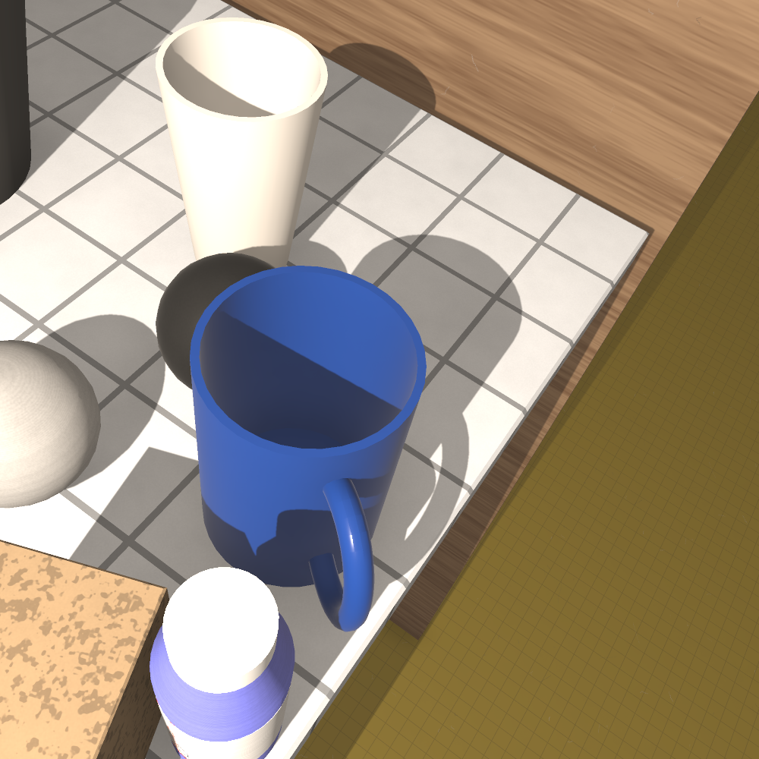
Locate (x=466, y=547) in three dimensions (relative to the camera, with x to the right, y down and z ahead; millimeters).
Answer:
(105, 204, 970)

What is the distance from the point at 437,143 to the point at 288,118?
200mm

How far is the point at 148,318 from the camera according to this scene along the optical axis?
399 millimetres

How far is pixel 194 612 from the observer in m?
0.211

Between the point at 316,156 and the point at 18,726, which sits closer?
the point at 18,726

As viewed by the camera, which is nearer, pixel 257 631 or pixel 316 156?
pixel 257 631

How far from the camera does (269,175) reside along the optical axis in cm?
35.2

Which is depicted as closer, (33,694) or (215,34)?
(33,694)

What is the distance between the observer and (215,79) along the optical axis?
1.235 feet

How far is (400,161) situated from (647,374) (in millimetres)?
1270

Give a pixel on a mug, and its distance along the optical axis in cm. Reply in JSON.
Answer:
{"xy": [303, 392], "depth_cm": 34.7}

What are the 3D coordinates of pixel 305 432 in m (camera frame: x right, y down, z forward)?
(-0.034, 0.024, 0.371)

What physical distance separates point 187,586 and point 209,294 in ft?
0.489

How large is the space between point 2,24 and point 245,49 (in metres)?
0.105

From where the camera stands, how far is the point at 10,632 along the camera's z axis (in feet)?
0.750

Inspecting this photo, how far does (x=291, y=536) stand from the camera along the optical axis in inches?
11.42

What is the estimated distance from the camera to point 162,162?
18.24 inches

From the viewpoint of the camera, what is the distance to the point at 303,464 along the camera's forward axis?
9.64 inches
